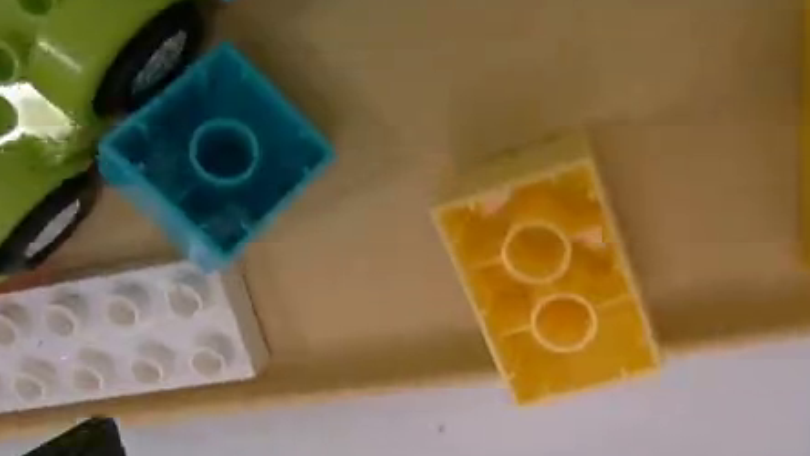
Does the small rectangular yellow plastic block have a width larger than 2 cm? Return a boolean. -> true
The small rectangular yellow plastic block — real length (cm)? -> 4.9 cm
